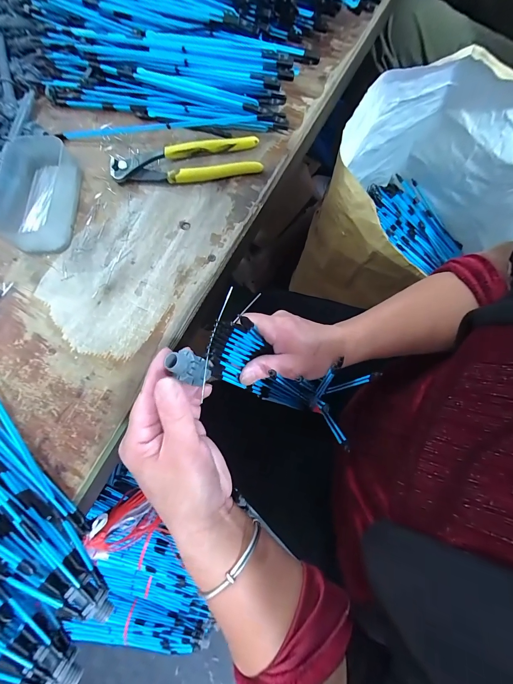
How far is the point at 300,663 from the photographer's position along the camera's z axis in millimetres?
188

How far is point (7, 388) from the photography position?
0.944 feet

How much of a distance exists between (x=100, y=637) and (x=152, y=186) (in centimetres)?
89.3

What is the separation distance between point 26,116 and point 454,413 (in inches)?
20.34

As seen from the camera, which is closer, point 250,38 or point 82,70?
point 250,38

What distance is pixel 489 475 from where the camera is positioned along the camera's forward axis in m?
0.152

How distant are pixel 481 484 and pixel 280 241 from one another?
33.16 inches

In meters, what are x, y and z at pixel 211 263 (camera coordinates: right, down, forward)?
(-0.047, -0.082, 0.314)

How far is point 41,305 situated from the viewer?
31.0cm

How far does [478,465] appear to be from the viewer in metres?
0.158

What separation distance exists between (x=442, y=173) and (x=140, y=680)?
157.4 cm

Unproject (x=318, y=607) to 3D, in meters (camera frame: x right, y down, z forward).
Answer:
(0.044, 0.189, 0.213)

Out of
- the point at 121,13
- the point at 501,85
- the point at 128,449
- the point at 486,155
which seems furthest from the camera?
the point at 486,155

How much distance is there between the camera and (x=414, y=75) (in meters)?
0.433

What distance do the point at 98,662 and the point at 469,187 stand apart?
155.1cm

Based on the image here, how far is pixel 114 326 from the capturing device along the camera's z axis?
0.983 ft

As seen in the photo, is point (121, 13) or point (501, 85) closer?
point (121, 13)

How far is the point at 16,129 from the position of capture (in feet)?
1.123

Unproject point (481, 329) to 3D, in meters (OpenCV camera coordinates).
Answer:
(0.163, -0.009, 0.218)

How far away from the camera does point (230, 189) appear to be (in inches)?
13.24

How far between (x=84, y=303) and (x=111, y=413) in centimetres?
11.8

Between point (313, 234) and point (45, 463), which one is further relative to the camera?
point (313, 234)

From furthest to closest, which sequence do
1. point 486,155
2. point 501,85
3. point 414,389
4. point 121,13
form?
point 486,155 → point 501,85 → point 121,13 → point 414,389
